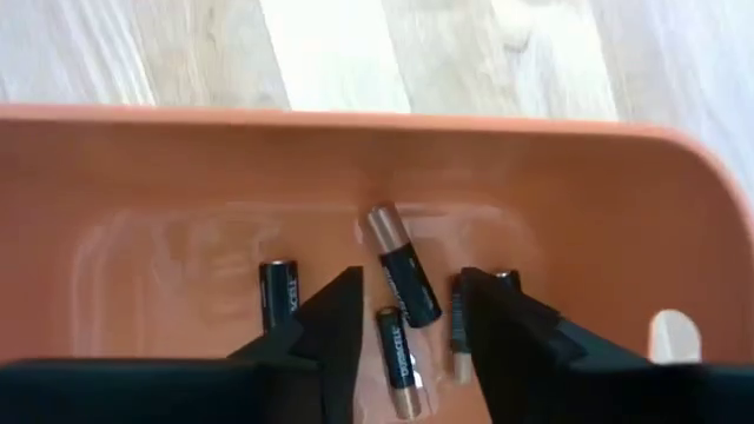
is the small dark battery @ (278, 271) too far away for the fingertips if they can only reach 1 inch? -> yes
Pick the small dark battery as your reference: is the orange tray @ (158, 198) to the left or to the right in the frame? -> left
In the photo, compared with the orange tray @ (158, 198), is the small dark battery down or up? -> down
